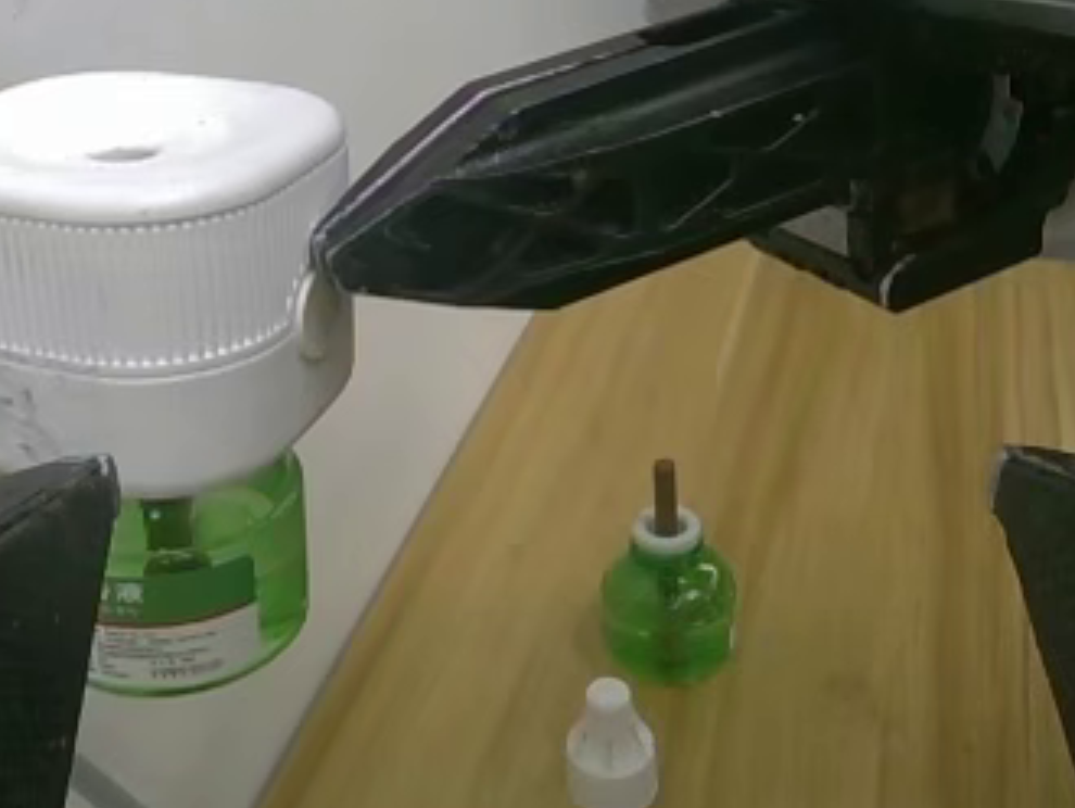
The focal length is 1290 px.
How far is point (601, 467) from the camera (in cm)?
51.9
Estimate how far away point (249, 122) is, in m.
0.162
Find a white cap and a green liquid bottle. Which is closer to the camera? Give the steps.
White cap: pixel (617, 747), depth ≈ 36.1 cm
Green liquid bottle: pixel (197, 588), depth ≈ 17.3 cm
Comparison: 17.3 < 36.1
Closer to the camera: green liquid bottle
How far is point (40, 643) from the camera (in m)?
0.084
